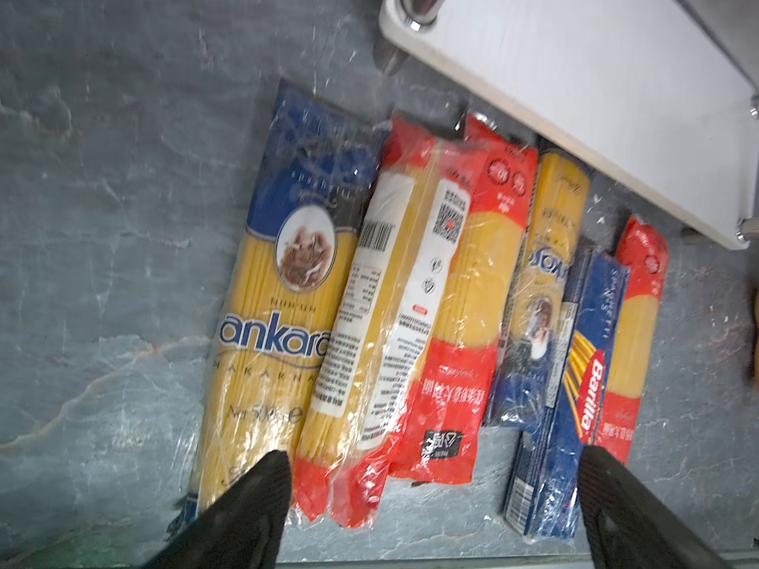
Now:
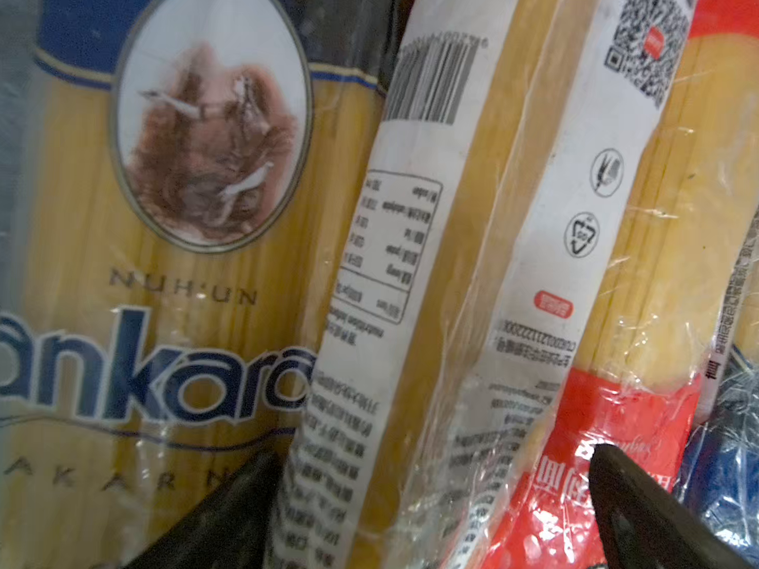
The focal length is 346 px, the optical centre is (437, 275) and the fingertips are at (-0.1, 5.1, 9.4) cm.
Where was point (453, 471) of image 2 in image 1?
[385, 369]
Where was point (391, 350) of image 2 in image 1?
[364, 322]
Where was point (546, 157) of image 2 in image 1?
[414, 261]
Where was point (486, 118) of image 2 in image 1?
[395, 249]
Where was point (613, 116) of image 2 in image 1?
[436, 247]
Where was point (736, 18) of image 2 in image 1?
[488, 206]
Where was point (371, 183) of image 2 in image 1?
[355, 268]
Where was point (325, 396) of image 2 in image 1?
[340, 340]
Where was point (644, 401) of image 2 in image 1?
[466, 353]
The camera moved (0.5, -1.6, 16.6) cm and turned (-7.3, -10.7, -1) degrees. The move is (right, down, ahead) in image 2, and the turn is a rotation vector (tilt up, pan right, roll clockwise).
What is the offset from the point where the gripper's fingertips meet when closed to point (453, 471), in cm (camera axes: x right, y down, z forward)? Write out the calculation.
In image 1: (385, 369)
Lens distortion: small
Corrected for the turn = (385, 369) rotated by (7.3, 10.7, 1) degrees = (449, 322)
Parallax in y = 322 - 471 = -149 px
Pixels from centre = 322 - 275 = 47 px
Depth = (focal length * move down - pixels from centre * move ahead) / parallax = (346 * (-1.6) - 47 * 16.6) / (-149) = (-553.6 - 780.2) / (-149) = -1333.8 / (-149) = 9.0 cm
Right of the camera: about 0.4 cm
Down from the camera: about 4.7 cm
From the fingertips = (right, down, depth) - fingertips = (0.4, 4.7, 9.0) - (-0.1, 5.1, 9.4) = (0.5, -0.4, -0.4) cm
Would the fingertips close on that exact spot? yes
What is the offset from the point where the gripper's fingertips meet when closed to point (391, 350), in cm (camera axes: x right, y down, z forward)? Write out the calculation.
In image 1: (364, 322)
Lens distortion: small
Corrected for the turn = (364, 322) rotated by (7.3, 10.7, 1) degrees = (430, 276)
Parallax in y = 276 - 350 = -74 px
Pixels from centre = 276 - 275 = 1 px
Depth = (focal length * move down - pixels from centre * move ahead) / parallax = (346 * (-1.6) - 1 * 16.6) / (-74) = (-553.6 - 16.6) / (-74) = -570.2 / (-74) = 7.7 cm
Right of the camera = (x - centre x) * depth / focal length = (391 - 437) * 7.7 / 346 = -1.0 cm
Down from the camera = (y - centre y) * depth / focal length = (350 - 275) * 7.7 / 346 = 1.7 cm
From the fingertips = (right, down, depth) - fingertips = (-1.0, 1.7, 7.7) - (-0.1, 5.1, 9.4) = (-0.9, -3.4, -1.7) cm
Would the fingertips close on that exact spot? no
